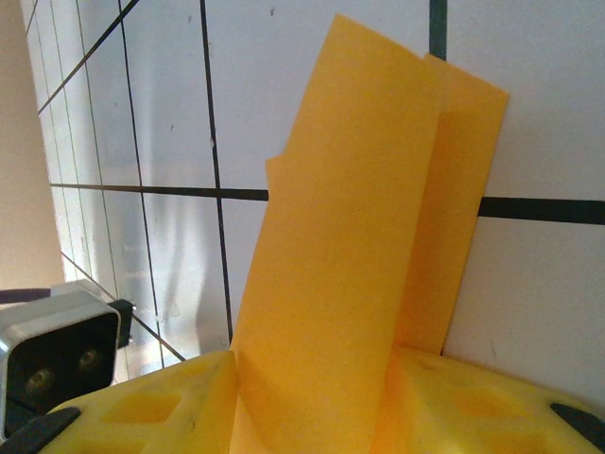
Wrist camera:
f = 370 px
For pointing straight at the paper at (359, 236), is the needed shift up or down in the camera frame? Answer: up
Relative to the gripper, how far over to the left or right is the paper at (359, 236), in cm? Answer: 1.0 right
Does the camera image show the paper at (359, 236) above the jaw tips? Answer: yes
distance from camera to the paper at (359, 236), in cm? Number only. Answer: 7.8
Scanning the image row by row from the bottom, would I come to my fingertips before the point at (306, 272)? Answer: yes
